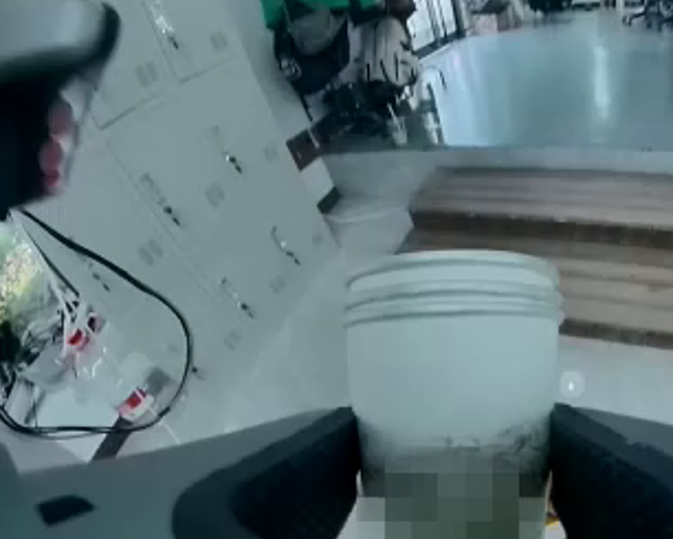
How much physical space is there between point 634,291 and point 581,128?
0.798m

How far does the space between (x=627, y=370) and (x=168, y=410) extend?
1.523 meters

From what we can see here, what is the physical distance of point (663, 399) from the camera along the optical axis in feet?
1.832

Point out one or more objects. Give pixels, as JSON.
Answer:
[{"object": "cup", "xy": [454, 355]}]

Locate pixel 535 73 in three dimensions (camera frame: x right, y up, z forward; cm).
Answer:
(126.6, 136.7, 176.2)

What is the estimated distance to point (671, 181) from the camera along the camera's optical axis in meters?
0.763

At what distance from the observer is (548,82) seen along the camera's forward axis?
5.166 feet

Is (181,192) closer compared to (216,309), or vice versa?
(181,192)

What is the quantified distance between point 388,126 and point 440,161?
385 millimetres

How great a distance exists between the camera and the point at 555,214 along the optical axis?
0.936 meters

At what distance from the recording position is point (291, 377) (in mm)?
1242

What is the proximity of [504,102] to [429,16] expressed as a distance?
7.848 feet

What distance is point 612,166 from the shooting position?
93.0 cm

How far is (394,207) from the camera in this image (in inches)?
68.16

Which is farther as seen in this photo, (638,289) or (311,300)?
(311,300)

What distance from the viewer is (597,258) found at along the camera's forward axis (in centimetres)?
84.2

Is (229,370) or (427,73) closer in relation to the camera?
(229,370)

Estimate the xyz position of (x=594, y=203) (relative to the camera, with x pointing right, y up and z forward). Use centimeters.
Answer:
(86.0, 22.8, 88.1)
